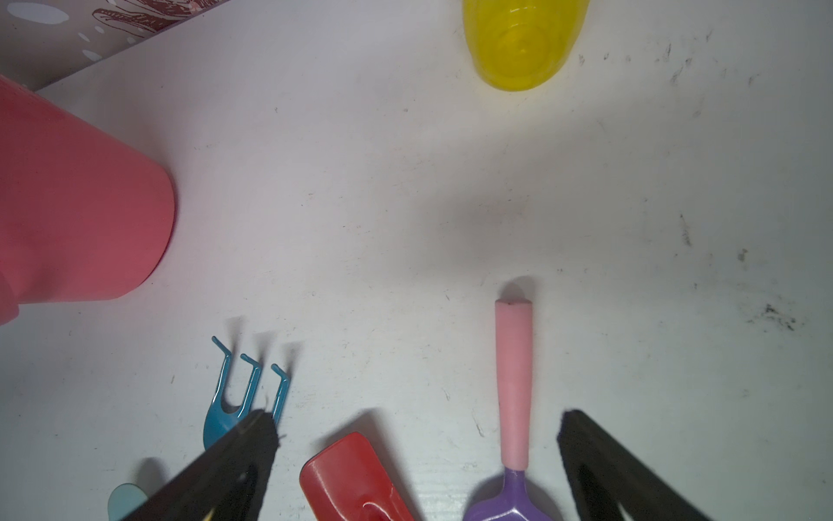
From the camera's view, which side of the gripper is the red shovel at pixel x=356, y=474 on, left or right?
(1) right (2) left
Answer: 2
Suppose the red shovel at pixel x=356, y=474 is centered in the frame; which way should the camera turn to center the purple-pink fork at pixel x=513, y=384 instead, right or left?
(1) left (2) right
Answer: 2
